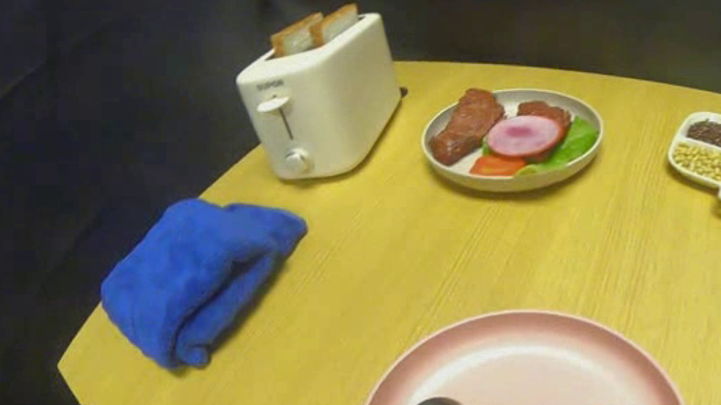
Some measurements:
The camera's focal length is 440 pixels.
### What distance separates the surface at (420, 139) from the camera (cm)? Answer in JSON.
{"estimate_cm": 55}

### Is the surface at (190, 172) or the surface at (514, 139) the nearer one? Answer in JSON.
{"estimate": "surface at (514, 139)"}

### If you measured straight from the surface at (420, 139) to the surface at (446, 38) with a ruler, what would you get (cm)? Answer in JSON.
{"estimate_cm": 25}

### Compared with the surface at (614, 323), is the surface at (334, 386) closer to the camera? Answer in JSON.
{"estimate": false}

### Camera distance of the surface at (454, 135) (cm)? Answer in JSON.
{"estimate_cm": 47}

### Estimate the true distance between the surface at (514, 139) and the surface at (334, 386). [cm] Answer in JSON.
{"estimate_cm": 32}

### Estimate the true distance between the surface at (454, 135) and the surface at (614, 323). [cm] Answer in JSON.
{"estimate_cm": 29}

